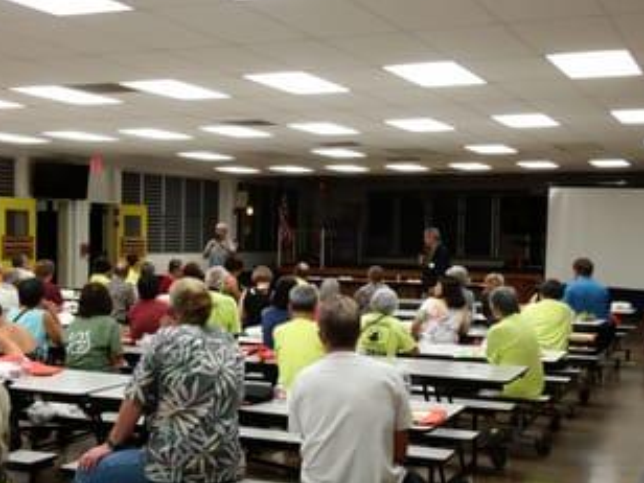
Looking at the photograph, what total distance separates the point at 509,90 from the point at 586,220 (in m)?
8.19

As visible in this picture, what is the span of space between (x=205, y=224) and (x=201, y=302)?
51.9ft

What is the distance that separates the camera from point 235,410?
12.5 ft

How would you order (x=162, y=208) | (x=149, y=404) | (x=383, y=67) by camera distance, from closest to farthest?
1. (x=149, y=404)
2. (x=383, y=67)
3. (x=162, y=208)

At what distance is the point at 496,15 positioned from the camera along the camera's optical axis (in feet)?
17.7

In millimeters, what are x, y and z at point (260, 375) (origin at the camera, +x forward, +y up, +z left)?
(6679, -933, 431)

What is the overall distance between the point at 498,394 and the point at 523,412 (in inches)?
28.3

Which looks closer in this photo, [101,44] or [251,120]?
[101,44]

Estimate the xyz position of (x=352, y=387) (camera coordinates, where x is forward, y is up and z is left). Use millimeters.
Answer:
(3600, -547, -112)

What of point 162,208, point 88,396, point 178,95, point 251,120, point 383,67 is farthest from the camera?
point 162,208

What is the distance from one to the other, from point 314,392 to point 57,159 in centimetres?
1217

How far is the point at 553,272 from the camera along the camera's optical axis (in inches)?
629

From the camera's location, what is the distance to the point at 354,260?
21818 mm

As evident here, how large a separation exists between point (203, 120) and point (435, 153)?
16.7 feet

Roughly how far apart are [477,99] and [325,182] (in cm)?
1277

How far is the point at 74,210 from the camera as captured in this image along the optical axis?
1550 cm

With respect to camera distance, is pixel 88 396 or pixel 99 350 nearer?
pixel 88 396

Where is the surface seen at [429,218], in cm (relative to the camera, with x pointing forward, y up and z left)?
(2122, 49, -232)

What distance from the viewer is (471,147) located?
13335mm

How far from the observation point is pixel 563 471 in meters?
6.26

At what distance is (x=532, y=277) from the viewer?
18.3m

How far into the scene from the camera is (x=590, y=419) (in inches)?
320

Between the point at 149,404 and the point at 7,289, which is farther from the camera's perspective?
the point at 7,289
